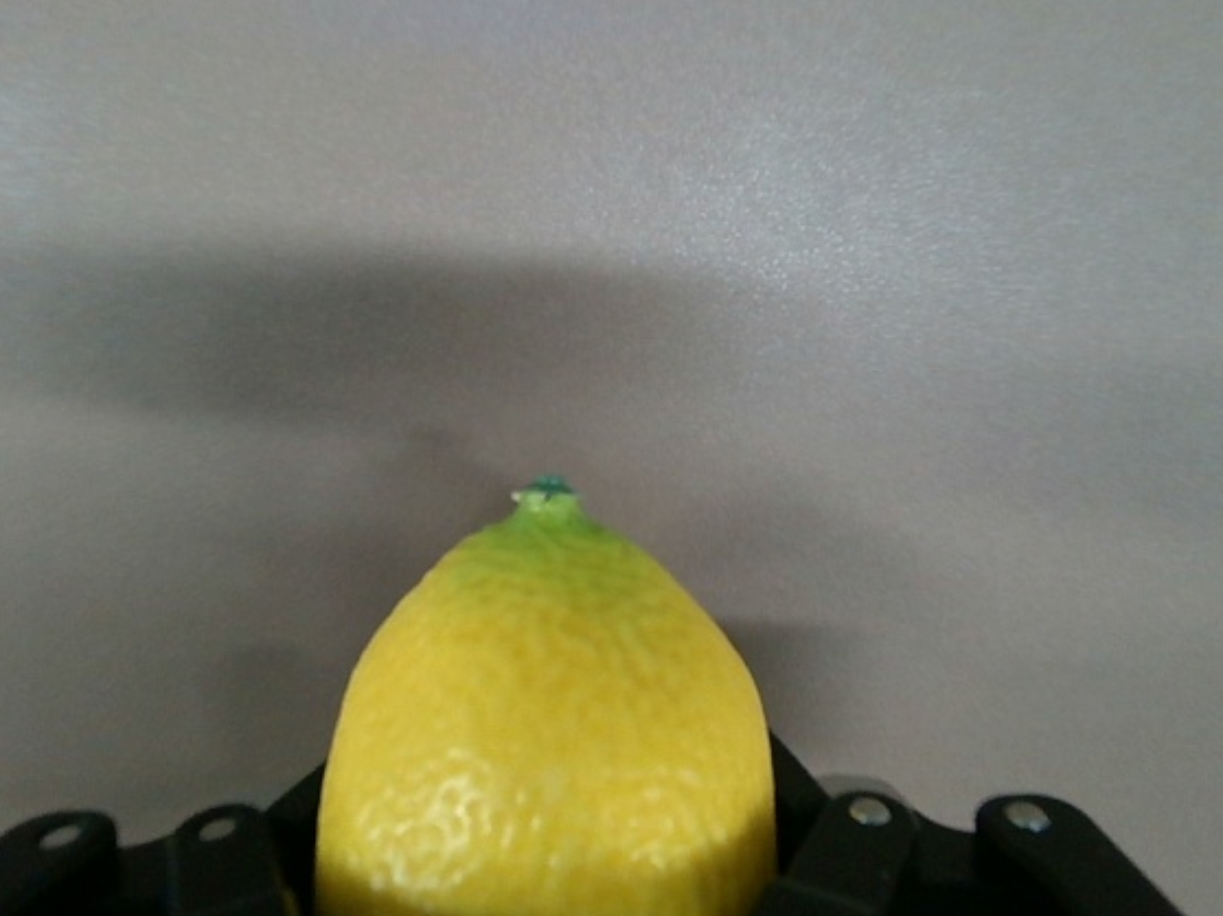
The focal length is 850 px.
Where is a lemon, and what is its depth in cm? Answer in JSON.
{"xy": [551, 765], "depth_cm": 8.9}
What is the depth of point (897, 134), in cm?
16.0
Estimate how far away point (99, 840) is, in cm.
10.3
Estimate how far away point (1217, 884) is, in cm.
18.6
